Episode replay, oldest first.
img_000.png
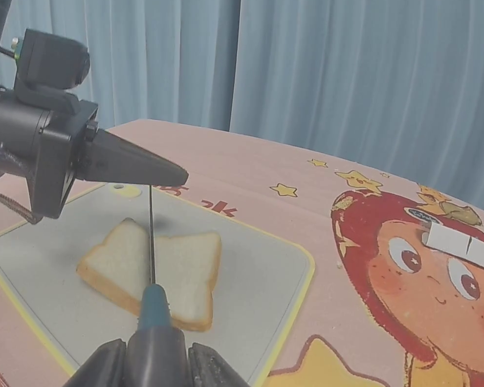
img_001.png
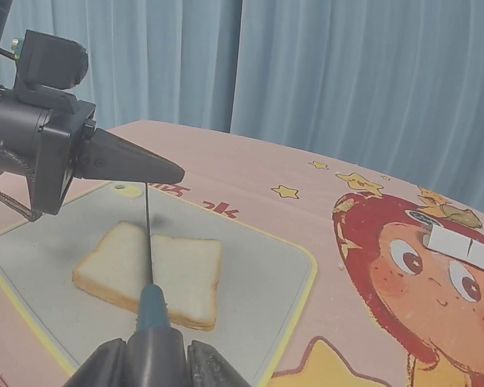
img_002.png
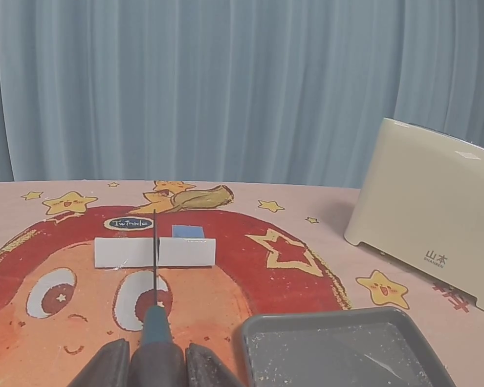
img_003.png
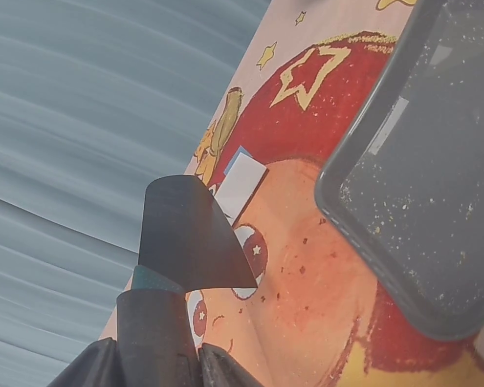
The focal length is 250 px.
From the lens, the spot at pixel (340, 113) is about 17.8 centimetres away.
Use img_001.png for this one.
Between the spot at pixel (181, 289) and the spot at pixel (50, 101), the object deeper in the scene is the spot at pixel (181, 289).
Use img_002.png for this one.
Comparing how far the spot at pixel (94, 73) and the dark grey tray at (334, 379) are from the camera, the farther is the spot at pixel (94, 73).
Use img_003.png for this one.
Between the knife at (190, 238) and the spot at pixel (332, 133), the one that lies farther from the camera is the spot at pixel (332, 133).
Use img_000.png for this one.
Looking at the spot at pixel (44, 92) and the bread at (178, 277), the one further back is the bread at (178, 277).
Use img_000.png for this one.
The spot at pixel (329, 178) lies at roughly 42.1 centimetres from the camera.
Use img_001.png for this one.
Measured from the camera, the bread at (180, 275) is 17.0 centimetres away.
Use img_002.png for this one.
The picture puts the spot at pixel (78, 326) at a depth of 14.4 centimetres.
